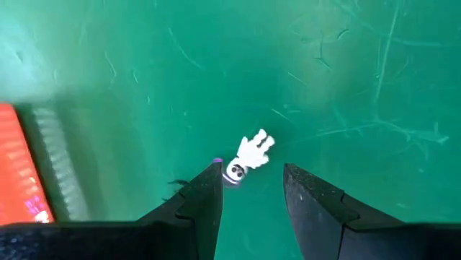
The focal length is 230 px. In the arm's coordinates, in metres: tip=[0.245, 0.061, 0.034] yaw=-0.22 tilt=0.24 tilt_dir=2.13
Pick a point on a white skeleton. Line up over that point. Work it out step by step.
White skeleton: at (252, 157)
Going straight down, the gripper lands at: (258, 153)
Error right in the image ≈ -0.003 m
Error up in the image ≈ -0.003 m
Image right, in the arm's axes = (cos(yaw), sin(yaw)) = (cos(-0.22), sin(-0.22)) = (0.976, -0.218)
Image up, in the arm's axes = (-sin(yaw), cos(yaw)) = (0.218, 0.976)
Move = error right × image right + error up × image up = -0.003 × (0.976, -0.218) + (-0.003) × (0.218, 0.976) = (-0.004, -0.002) m
New position = tip + move = (0.245, 0.061) + (-0.004, -0.002) = (0.241, 0.059) m
Distance to move = √((-0.004)² + (-0.002)²) = 0.004 m
Lined up already (within 0.02 m)? 0.004 < 0.02, so yes
